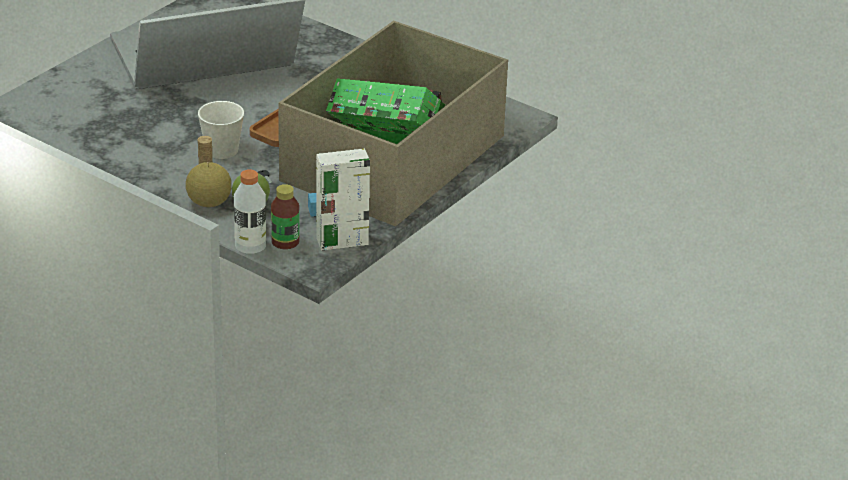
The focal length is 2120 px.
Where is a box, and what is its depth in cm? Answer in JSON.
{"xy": [382, 106], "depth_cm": 391.2}
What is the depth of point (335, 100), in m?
3.97
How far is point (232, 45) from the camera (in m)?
4.18
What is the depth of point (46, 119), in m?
4.10
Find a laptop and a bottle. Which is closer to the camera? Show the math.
Laptop: at (210, 43), depth ≈ 415.0 cm
Bottle: at (250, 214), depth ≈ 370.4 cm
Compare the depths: 370.4 < 415.0
Answer: bottle
